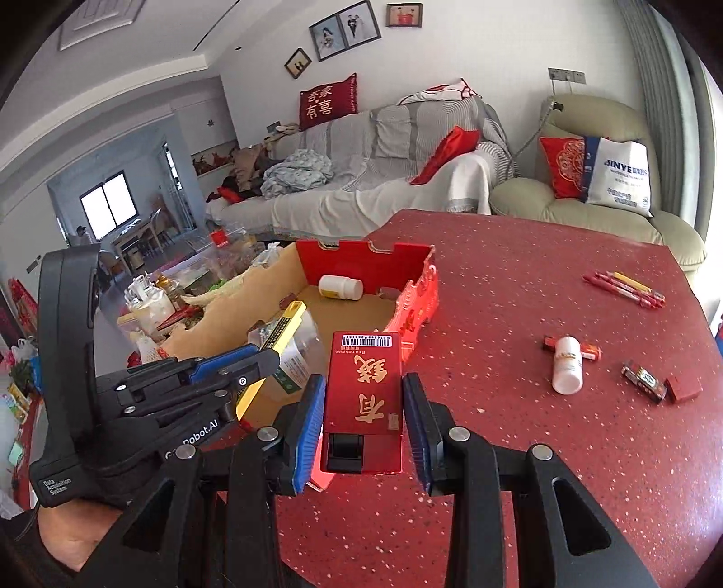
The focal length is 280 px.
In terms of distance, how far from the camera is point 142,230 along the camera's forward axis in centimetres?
372.4

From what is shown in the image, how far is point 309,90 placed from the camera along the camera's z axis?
1995 mm

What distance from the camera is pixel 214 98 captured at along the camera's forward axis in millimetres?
3113

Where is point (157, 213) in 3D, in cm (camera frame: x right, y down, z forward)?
(-377.9, -175.3, 385.7)

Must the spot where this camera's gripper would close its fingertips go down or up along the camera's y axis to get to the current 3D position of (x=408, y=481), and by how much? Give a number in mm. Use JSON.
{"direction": "down", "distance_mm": 109}

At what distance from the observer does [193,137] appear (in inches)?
129.27

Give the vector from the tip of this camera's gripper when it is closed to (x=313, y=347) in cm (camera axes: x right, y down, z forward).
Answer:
(-5.3, 0.3, 15.3)

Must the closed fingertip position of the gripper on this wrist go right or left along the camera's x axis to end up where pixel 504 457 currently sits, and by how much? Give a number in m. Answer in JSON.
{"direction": "right", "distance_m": 0.040}

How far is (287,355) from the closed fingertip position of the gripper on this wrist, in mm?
154

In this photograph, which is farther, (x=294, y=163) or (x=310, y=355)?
(x=294, y=163)

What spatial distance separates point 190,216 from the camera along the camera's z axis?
13.496ft

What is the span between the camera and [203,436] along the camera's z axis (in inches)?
3.89

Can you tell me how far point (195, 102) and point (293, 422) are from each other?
520.4cm

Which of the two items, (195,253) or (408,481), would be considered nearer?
(408,481)

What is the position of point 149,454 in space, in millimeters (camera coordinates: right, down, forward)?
(-82, 55, 72)

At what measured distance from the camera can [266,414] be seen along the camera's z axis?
0.284 meters

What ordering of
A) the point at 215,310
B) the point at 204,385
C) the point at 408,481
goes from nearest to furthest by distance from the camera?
1. the point at 204,385
2. the point at 408,481
3. the point at 215,310

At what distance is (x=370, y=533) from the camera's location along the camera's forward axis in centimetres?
16.9

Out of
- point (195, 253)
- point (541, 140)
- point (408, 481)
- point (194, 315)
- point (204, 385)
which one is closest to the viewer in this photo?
point (204, 385)

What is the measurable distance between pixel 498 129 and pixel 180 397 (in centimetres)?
193.1

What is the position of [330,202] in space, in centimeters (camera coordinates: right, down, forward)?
(-19.2, -62.7, 154.5)

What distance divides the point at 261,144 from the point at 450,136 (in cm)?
219.8

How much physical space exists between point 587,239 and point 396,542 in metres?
0.632

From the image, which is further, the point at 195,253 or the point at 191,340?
the point at 195,253

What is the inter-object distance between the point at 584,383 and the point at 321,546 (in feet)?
0.977

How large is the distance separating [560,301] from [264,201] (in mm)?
2168

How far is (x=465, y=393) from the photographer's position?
261 millimetres
